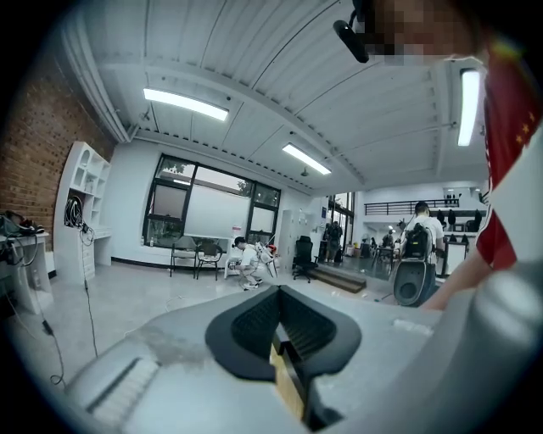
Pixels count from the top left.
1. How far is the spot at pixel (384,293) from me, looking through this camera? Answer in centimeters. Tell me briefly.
The estimated depth of the spot at pixel (384,293) from the camera is 203.1 centimeters.
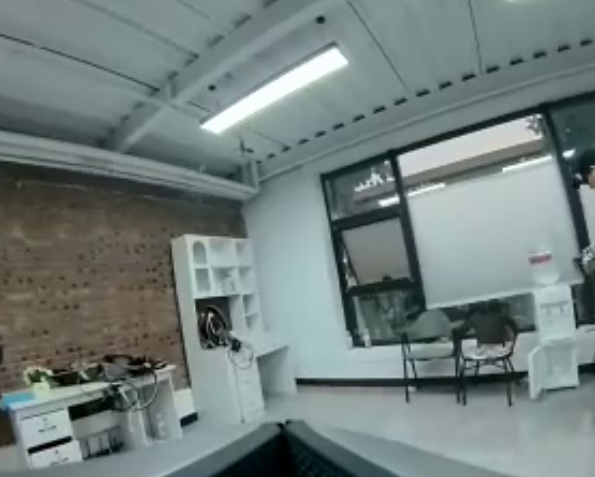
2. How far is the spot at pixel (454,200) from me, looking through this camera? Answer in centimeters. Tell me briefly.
The estimated depth of the spot at pixel (454,200) from the camera is 317.2 centimeters.
